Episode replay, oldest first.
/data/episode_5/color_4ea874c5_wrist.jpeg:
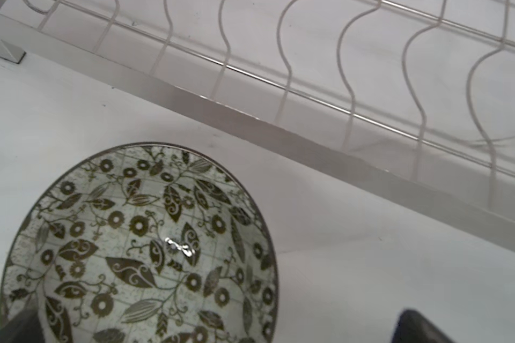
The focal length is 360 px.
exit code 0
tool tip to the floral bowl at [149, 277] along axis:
0.081 m
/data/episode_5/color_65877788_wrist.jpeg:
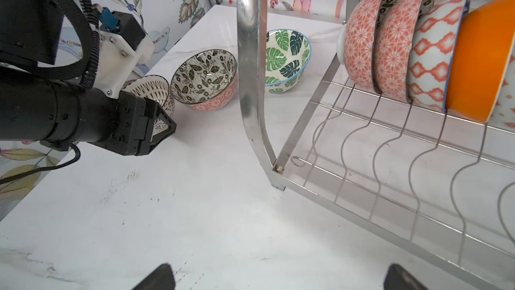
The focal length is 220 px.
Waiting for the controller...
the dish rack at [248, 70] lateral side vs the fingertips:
Left
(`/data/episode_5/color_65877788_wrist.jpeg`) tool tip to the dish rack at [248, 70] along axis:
0.112 m
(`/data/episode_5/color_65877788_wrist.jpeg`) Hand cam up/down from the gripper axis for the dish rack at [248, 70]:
Up
